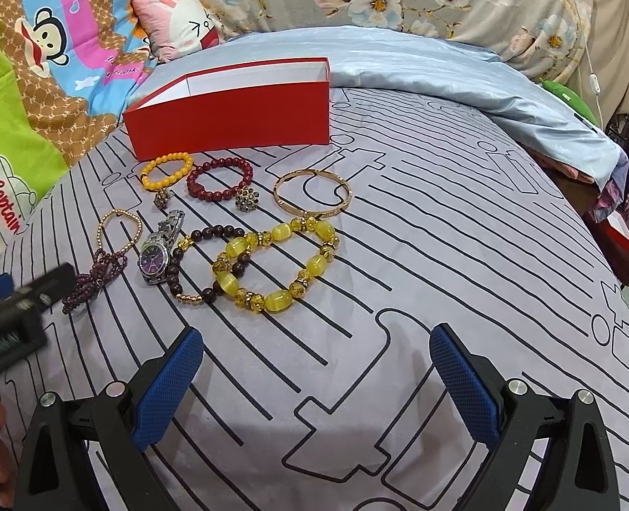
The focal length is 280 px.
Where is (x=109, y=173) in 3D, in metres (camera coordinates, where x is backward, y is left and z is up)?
(-0.264, 0.248, 0.097)

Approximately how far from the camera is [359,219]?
0.19 m

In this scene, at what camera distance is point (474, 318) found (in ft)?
0.45

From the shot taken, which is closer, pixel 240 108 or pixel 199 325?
pixel 199 325

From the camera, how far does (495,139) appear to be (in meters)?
0.29

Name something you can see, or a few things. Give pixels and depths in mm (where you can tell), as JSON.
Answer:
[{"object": "light blue cover", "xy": [406, 63], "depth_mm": 476}, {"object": "grey striped bedspread", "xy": [429, 263], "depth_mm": 164}, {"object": "open red box", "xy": [233, 115], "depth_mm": 239}, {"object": "gold bangle", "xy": [313, 193]}, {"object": "brown bead bracelet", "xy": [206, 263]}, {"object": "yellow bead bracelet", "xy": [278, 263]}]

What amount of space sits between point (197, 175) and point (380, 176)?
0.537ft

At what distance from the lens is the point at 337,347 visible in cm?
13.2

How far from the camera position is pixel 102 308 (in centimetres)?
14.6

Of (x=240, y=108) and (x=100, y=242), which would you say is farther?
(x=240, y=108)

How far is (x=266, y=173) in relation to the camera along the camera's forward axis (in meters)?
0.23

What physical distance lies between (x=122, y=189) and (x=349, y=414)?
0.28 metres

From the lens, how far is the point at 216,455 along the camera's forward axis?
9.5cm

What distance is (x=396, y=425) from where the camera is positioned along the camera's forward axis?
0.10 meters

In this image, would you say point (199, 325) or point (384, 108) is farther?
point (384, 108)

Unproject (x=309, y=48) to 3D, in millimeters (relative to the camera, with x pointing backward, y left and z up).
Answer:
(-591, 14, 537)

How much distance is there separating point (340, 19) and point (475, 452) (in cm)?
131.5

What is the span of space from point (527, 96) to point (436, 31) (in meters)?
0.66
